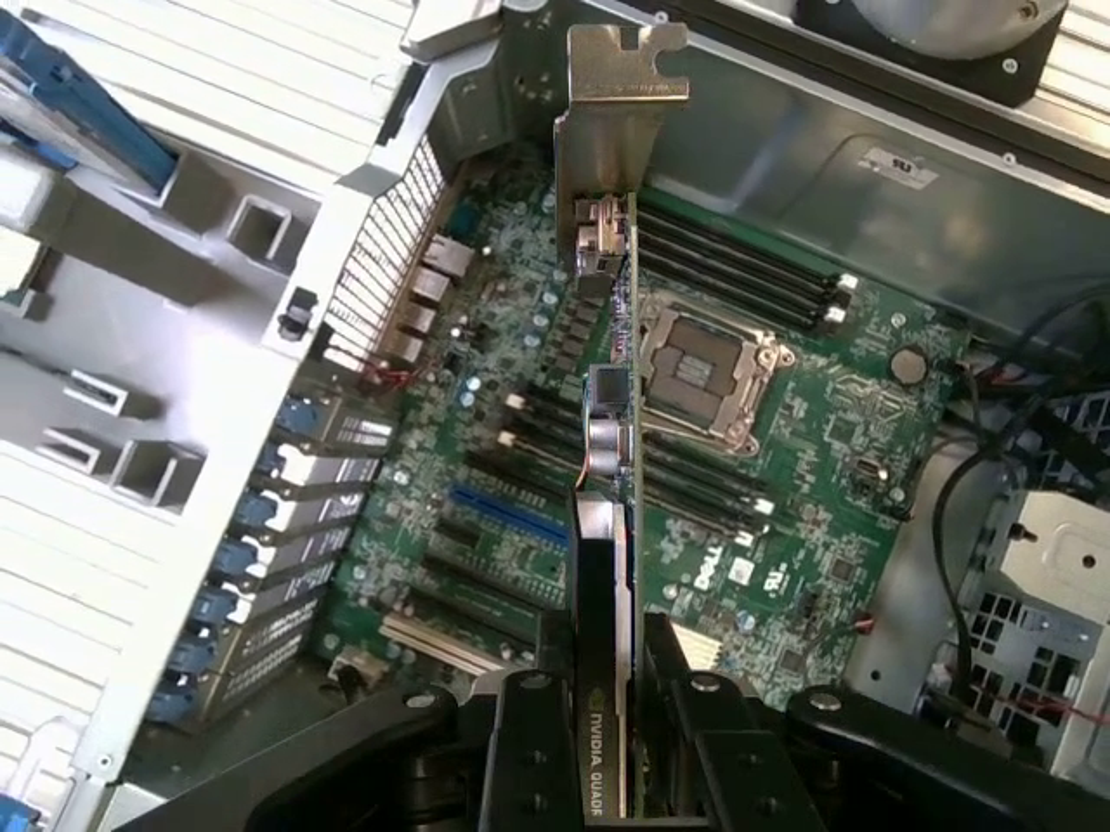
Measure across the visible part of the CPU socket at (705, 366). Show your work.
Actual size ≈ 7.2 cm
Endpoints: (680, 433), (724, 316)
Size in the image = √((724 - 680)² + (433 - 316)²) = 125 px
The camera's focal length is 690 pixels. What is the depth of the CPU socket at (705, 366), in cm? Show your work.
Distance from the camera = focal length × actual size / size in the image = 690 × 7.2 / 125 = 39.7 cm
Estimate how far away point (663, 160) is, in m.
0.376
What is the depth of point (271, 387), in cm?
24.2
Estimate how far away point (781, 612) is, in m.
0.383
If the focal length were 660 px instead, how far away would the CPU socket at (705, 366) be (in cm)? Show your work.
Distance from the camera = focal length × actual size / size in the image = 660 × 7.2 / 125 = 38.0 cm
